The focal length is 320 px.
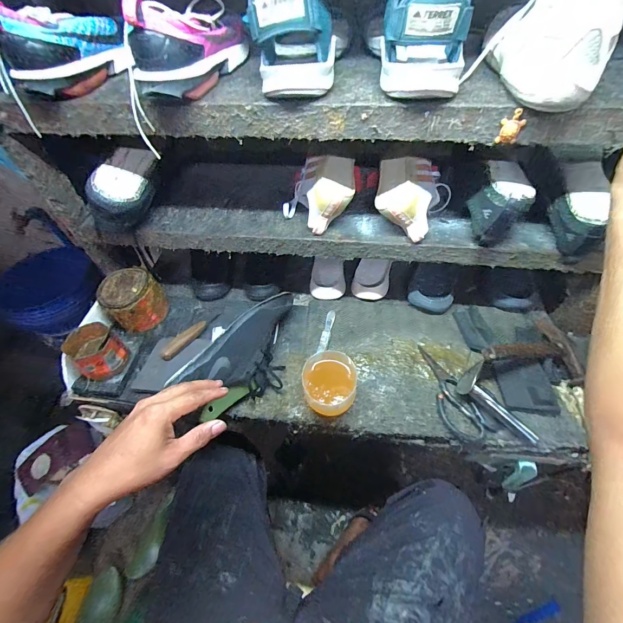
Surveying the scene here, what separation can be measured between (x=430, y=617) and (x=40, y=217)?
4.784ft

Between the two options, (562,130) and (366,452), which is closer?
(562,130)

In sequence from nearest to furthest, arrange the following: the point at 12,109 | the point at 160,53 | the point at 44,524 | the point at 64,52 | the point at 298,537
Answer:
1. the point at 44,524
2. the point at 160,53
3. the point at 64,52
4. the point at 12,109
5. the point at 298,537

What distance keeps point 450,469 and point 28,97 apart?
128.1 cm

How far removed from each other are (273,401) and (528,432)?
0.416 meters

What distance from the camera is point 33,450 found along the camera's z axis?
89.5cm

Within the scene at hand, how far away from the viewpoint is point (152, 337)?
673 millimetres

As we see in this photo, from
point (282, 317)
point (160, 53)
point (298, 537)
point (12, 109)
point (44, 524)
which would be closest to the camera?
point (44, 524)

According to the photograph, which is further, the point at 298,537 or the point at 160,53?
the point at 298,537

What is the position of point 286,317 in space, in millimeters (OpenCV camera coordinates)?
(-53, 12, 678)

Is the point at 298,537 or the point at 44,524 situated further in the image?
the point at 298,537

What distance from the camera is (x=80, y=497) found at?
29.8 centimetres

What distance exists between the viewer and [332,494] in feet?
3.273

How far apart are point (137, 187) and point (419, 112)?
42.6 centimetres

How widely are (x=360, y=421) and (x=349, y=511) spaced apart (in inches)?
23.55

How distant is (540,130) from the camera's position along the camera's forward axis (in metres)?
0.357

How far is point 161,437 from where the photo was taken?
0.328m

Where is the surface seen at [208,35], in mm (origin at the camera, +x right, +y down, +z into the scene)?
(-122, -329, 376)

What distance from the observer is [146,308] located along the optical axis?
2.091ft

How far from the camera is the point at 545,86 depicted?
0.309 meters

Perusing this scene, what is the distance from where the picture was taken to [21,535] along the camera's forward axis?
0.287 metres

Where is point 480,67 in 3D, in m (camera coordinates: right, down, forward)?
(0.217, -0.313, 0.405)

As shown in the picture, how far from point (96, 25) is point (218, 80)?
0.162m
